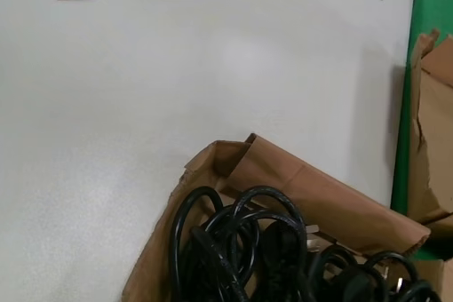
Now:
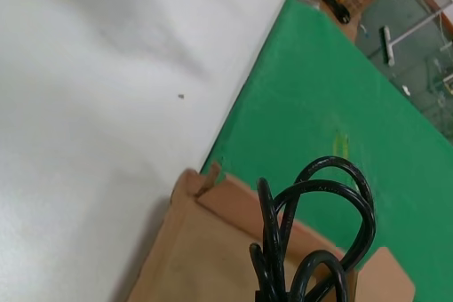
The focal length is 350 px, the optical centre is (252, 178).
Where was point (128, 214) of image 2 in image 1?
[378, 74]
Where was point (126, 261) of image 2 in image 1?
[386, 101]
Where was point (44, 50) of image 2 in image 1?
out of view
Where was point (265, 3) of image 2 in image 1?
out of view
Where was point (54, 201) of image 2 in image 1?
[340, 65]
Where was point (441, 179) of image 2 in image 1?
out of view
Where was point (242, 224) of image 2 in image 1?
[448, 80]
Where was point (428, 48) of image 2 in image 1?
out of view
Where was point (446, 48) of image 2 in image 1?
out of view
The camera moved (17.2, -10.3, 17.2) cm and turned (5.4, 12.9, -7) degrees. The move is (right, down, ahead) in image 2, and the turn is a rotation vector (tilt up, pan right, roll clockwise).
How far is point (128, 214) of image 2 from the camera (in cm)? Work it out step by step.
Match in image 1: (378, 74)
Lens distortion: small
Corrected for the turn = (378, 74) rotated by (-5.4, -12.9, 7) degrees = (302, 124)
Parallax in x = 302 - 128 = 174 px
Pixels from centre = 302 - 252 = 50 px
Depth = (focal length * move right - pixels from centre * move ahead) / parallax = (350 * 17.2 - 50 * 17.2) / 174 = (6020 - 860) / 174 = 5160 / 174 = 29.7 cm
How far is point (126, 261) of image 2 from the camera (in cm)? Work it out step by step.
Match in image 1: (386, 101)
Lens distortion: small
Corrected for the turn = (386, 101) rotated by (-5.4, -12.9, 7) degrees = (306, 149)
Parallax in x = 306 - 126 = 180 px
Pixels from centre = 306 - 252 = 54 px
Depth = (focal length * move right - pixels from centre * move ahead) / parallax = (350 * 17.2 - 54 * 17.2) / 180 = (6020 - 928.8) / 180 = 5091.2 / 180 = 28.3 cm
